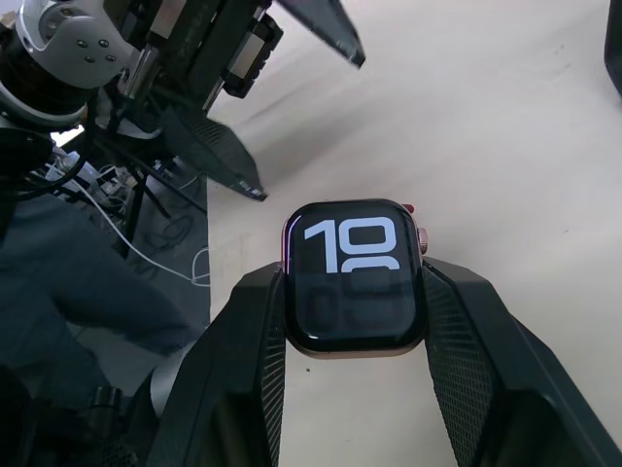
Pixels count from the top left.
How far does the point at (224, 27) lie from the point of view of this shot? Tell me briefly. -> About 14.3 centimeters from the camera.
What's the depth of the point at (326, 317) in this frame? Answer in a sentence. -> Its depth is about 8.8 centimeters.
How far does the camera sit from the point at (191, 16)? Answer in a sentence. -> It's 13.6 centimeters away.
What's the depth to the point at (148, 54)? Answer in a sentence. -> It's roughly 13.9 centimeters from the lens.
